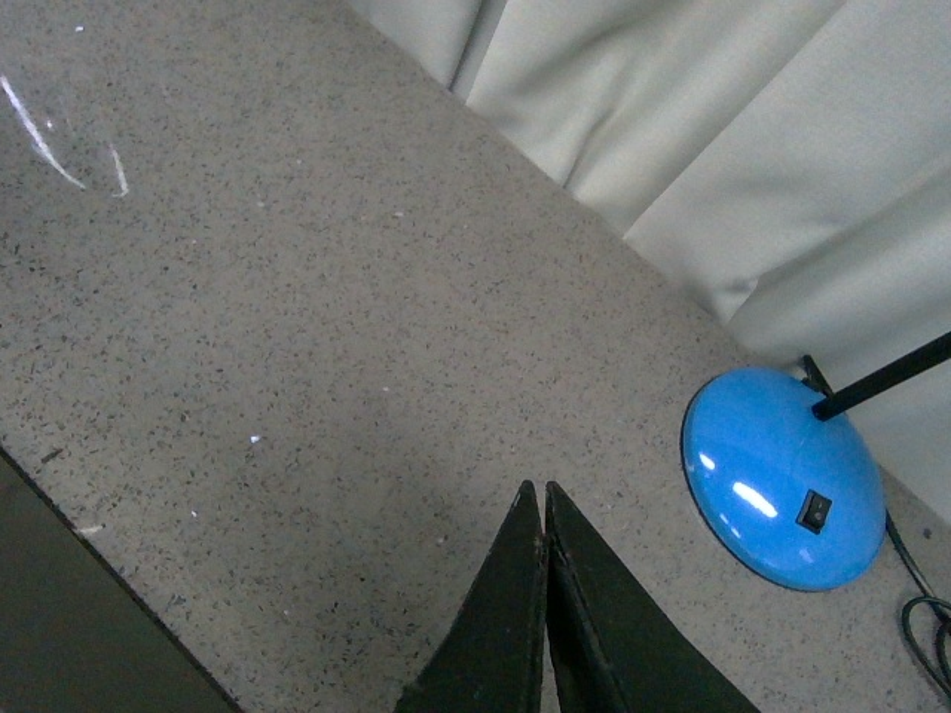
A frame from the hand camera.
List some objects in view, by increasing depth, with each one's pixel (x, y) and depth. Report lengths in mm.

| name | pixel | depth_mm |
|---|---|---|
| white curtain | [786, 167] | 322 |
| blue desk lamp | [776, 467] | 339 |

